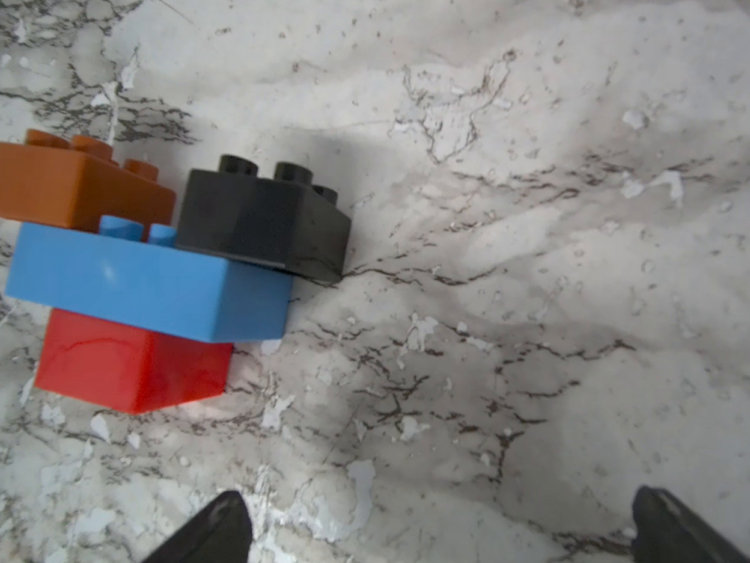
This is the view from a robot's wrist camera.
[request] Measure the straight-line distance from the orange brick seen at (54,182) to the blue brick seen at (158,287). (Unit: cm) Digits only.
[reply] 4.4
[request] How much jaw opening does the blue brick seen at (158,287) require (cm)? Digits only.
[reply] 2.5
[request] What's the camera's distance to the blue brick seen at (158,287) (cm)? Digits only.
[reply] 9.7
